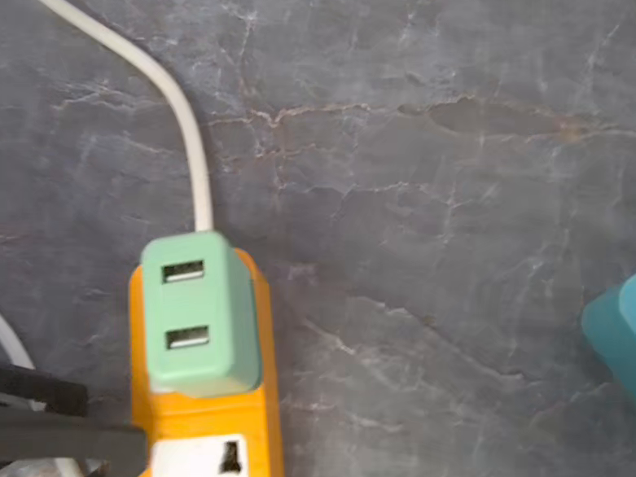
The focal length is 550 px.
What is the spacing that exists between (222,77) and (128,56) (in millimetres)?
47

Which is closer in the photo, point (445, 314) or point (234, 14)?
point (445, 314)

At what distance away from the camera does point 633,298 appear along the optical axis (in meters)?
0.19

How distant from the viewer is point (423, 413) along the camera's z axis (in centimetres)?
20.9

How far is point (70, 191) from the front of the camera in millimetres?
253

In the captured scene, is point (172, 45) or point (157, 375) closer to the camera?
point (157, 375)

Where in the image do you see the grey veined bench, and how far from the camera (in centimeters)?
(541,56), 25.5 centimeters

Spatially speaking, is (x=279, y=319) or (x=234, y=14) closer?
(x=279, y=319)

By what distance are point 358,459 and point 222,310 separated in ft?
0.30

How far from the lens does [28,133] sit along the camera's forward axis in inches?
10.45

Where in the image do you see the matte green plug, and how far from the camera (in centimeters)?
[195, 317], 14.9 centimeters

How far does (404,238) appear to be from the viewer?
232mm

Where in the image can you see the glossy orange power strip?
(203, 410)

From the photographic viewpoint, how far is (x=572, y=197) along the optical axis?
0.23 m

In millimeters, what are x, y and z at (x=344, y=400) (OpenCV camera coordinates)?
(10, 61, 212)

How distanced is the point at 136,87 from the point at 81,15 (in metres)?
0.04

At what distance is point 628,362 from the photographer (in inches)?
7.72

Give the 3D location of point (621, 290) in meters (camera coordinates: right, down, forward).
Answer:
(0.099, 0.017, 0.189)

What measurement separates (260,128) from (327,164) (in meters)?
0.04

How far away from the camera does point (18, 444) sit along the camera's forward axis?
5.41 inches
